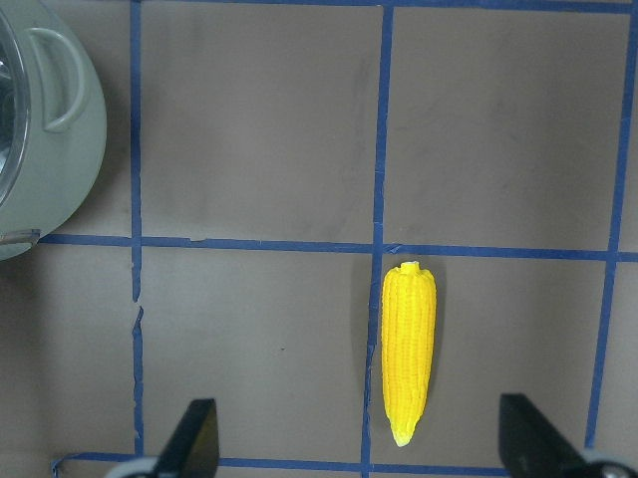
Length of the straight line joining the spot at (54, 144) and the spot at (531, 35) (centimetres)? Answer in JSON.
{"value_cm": 43}
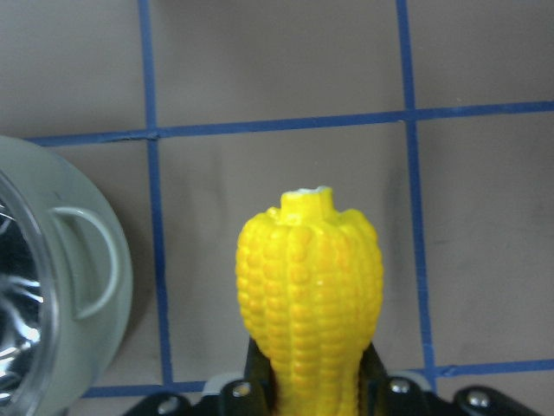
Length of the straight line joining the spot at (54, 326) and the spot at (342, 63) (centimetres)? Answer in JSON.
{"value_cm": 31}
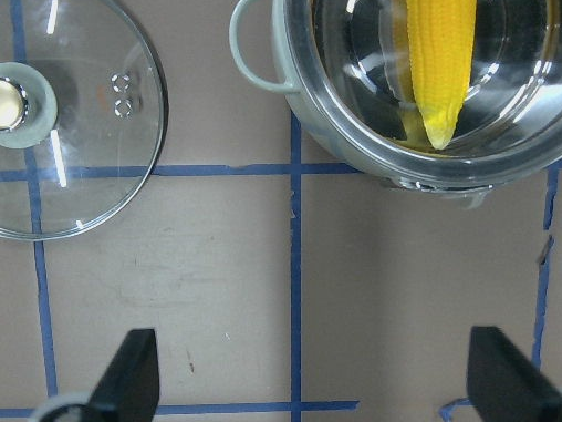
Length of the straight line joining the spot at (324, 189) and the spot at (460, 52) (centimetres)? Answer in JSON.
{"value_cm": 17}
